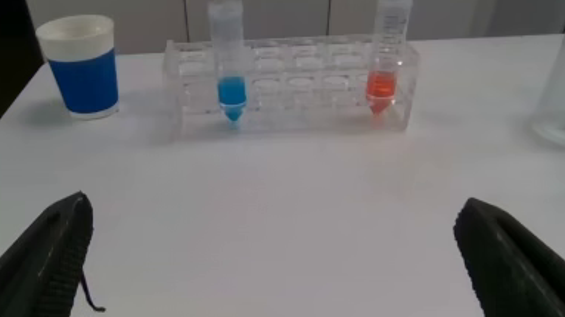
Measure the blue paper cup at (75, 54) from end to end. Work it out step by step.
Real size: about 10.6 cm
Edge pixels: (73, 17), (81, 118)
Apparent size = sqrt((81 - 73)^2 + (118 - 17)^2) = 101 px
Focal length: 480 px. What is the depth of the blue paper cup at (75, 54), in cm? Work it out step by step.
Depth = focal length * real size / apparent size = 480 * 10.6 / 101 = 50.4 cm
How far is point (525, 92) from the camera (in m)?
0.529
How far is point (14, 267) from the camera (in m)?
0.088
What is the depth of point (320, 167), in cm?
43.3
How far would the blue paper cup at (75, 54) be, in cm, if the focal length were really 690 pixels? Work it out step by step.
Depth = focal length * real size / apparent size = 690 * 10.6 / 101 = 72.4 cm
